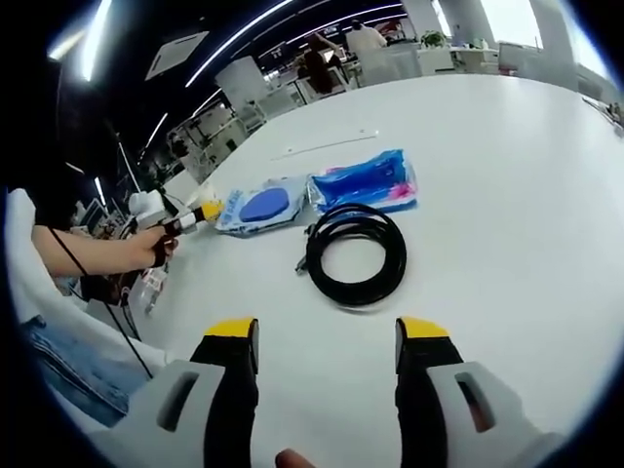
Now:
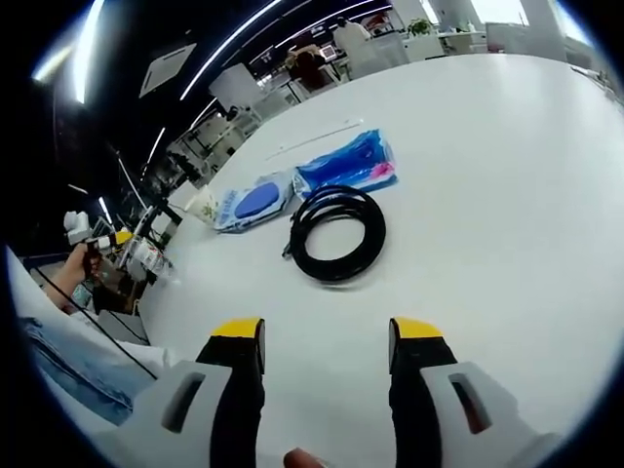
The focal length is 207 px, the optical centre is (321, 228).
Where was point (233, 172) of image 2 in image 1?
[237, 169]
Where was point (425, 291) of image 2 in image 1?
[442, 320]
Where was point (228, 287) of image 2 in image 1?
[232, 295]
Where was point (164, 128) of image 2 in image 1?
[166, 113]
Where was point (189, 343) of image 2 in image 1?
[187, 349]
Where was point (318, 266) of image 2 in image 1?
[337, 288]
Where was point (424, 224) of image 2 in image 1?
[443, 254]
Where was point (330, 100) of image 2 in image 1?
[341, 105]
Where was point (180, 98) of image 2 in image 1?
[186, 85]
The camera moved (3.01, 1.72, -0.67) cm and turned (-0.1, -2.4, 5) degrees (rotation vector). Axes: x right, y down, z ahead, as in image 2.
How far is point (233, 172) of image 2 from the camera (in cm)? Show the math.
In image 1: (237, 169)
Lens distortion: too large to triangulate
Depth by eye ≈ 66.5 cm
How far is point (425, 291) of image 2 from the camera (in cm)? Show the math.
In image 1: (442, 320)
Lens distortion: too large to triangulate
Depth by eye ≈ 13.4 cm
